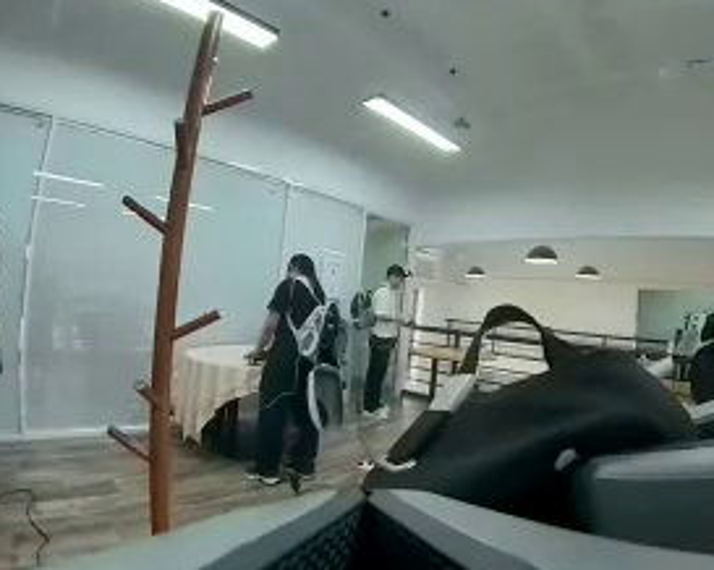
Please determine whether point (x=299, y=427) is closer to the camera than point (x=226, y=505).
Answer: no
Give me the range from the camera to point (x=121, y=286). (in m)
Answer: 2.76
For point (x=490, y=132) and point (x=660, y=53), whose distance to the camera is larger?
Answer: point (x=490, y=132)
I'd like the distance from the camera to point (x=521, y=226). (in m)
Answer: 4.16
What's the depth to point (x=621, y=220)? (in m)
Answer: 3.50
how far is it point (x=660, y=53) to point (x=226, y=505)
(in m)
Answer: 4.81
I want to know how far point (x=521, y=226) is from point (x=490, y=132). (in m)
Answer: 1.22
